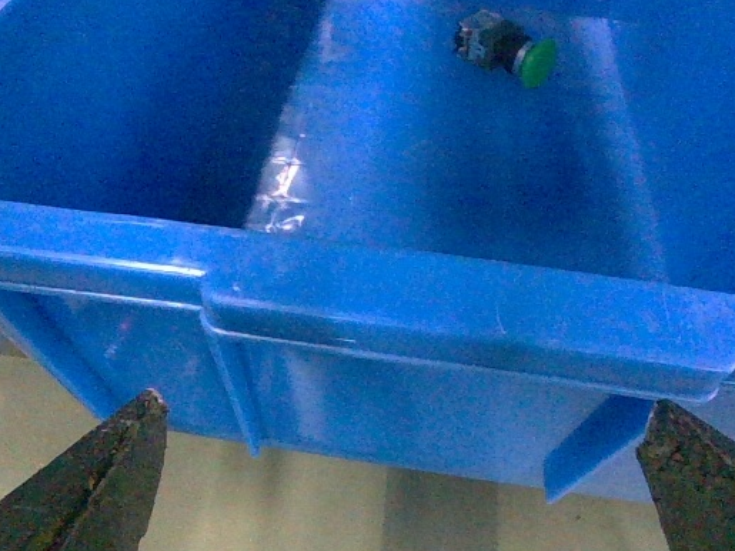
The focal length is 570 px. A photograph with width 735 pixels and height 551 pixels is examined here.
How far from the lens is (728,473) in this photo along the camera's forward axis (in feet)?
0.265

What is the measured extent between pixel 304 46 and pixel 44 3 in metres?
0.289

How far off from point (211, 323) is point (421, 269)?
5.1cm

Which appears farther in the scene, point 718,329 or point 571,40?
point 571,40

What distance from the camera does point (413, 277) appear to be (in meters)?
0.132

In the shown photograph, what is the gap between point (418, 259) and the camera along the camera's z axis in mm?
135

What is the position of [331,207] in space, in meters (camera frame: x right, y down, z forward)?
(-0.024, -0.045, 0.378)

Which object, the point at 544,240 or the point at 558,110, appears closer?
the point at 544,240

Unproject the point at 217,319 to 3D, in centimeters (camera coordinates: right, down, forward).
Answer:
(-3.5, 1.0, 13.1)

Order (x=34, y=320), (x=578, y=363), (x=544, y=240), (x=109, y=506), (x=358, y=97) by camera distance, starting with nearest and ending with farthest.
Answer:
(x=109, y=506)
(x=578, y=363)
(x=34, y=320)
(x=544, y=240)
(x=358, y=97)

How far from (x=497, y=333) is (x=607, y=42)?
47.9 cm

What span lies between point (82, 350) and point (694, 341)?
193 millimetres

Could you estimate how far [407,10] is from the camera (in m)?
0.519

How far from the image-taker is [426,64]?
0.474 metres

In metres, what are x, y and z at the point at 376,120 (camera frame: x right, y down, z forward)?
(0.006, -0.116, 0.431)

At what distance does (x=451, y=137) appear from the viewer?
425 millimetres

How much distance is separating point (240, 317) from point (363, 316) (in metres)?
0.028

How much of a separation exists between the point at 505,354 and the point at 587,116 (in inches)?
14.83

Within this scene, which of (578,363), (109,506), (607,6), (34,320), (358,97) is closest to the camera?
(109,506)

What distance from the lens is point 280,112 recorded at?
0.430m

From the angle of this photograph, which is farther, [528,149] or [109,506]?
[528,149]

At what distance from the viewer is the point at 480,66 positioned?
475 mm

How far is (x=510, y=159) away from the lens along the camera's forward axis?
0.416 meters
